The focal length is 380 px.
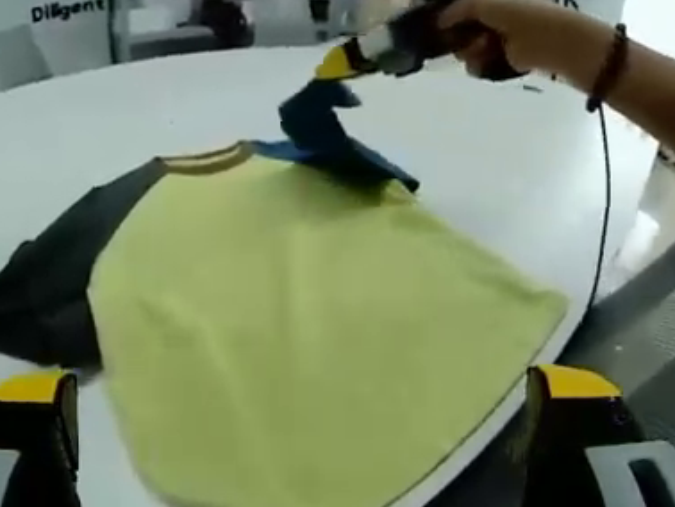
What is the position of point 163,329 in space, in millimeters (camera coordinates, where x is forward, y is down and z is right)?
(239, 55, -118)

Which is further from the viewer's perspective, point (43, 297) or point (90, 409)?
point (43, 297)

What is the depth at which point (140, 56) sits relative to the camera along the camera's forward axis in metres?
1.76

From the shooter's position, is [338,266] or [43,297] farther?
[338,266]

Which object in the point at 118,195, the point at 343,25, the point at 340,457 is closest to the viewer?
the point at 340,457

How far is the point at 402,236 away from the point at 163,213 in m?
0.24

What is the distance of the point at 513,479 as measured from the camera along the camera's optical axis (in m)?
0.19

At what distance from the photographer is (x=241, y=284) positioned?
0.29 meters

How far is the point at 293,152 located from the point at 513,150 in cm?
40.8

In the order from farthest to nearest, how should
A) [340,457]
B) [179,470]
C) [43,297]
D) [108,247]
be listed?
[108,247] → [43,297] → [340,457] → [179,470]

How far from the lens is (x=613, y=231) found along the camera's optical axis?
0.44 meters

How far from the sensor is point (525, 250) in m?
0.38

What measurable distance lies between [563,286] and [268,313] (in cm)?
28.8

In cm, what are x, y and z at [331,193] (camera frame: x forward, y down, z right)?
(40.9, -6.5, -0.7)

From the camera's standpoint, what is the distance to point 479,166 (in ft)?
1.75

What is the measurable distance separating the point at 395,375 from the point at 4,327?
28.6cm

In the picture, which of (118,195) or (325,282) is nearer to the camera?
(325,282)

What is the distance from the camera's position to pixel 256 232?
34.0 cm

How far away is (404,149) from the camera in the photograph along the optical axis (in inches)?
21.45

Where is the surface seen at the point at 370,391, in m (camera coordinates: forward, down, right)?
(0.233, 0.089, 0.022)

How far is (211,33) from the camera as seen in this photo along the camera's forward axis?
1874 mm

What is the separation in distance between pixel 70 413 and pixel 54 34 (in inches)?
108.10

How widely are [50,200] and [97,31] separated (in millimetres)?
2413
